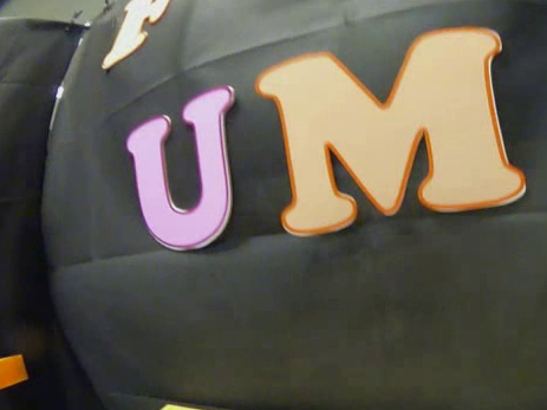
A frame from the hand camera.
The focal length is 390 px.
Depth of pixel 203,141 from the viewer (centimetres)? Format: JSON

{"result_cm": 68.0}

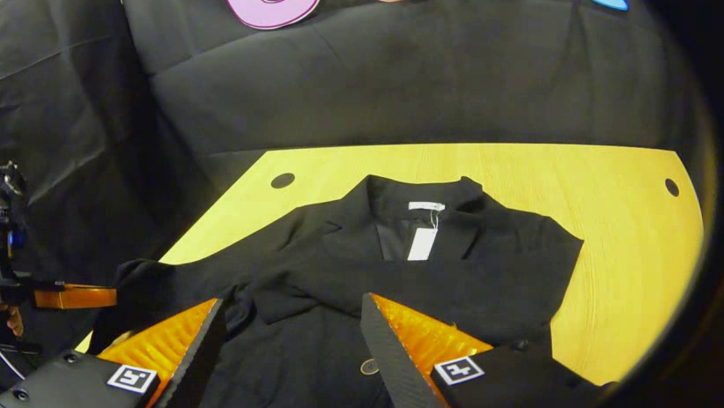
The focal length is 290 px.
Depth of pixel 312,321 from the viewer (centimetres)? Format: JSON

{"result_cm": 30.1}

